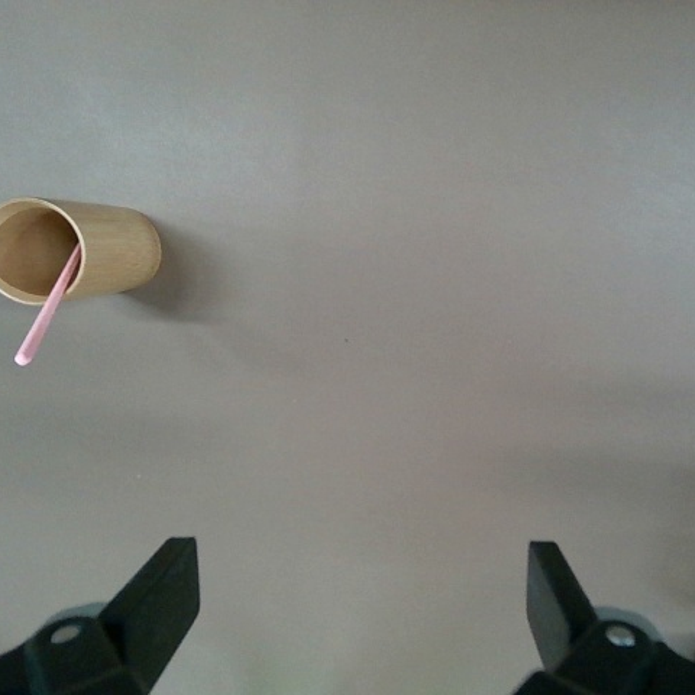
### Which direction along the image's vertical axis must the gripper shift to point at the tan cup seen at <28, 238>?
up

### What is the projected distance from the fingertips to the tan cup seen at <28, 238> along the approach direction?
30.9 cm

### Going 8.8 cm along the direction the fingers point: short of the pink chopstick seen at <34, 339> still?
yes

### Could you tell me the side and height adjustment to line the gripper up with the pink chopstick seen at <34, 339>?
23.1 cm to the left and 4.3 cm up

### If you want to line up with the tan cup seen at <28, 238>, is it a left or a right move?
left

